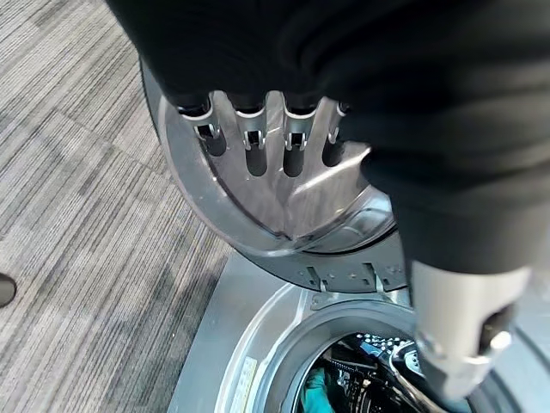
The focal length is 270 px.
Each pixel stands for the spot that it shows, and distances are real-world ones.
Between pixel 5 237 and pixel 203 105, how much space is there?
0.527 meters

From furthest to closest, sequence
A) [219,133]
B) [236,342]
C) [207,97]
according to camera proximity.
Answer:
1. [236,342]
2. [219,133]
3. [207,97]

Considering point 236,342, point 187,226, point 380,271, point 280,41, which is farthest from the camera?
point 187,226

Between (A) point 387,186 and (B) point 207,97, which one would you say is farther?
(B) point 207,97

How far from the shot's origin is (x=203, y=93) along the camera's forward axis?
8.5cm

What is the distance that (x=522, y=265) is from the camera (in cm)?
6.2

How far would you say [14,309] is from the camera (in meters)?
0.421

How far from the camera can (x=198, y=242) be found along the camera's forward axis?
638 mm

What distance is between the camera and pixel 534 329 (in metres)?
0.236

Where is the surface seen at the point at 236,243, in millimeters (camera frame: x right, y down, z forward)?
(-63, 30, 379)

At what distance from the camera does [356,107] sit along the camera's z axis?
2.51 inches

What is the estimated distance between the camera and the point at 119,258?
524 millimetres

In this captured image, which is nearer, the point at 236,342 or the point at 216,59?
the point at 216,59

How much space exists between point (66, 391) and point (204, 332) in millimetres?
235

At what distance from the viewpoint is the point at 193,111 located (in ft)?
0.360

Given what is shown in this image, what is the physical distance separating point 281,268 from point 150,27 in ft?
1.152

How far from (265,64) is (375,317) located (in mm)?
336

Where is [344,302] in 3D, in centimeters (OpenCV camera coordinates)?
(8.9, 11.3, 37.9)

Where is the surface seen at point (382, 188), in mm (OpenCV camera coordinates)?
(26, -9, 68)

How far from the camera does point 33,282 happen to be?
1.447ft

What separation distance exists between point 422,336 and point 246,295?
1.524 ft

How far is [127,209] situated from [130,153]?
0.398 ft

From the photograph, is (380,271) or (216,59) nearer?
(216,59)
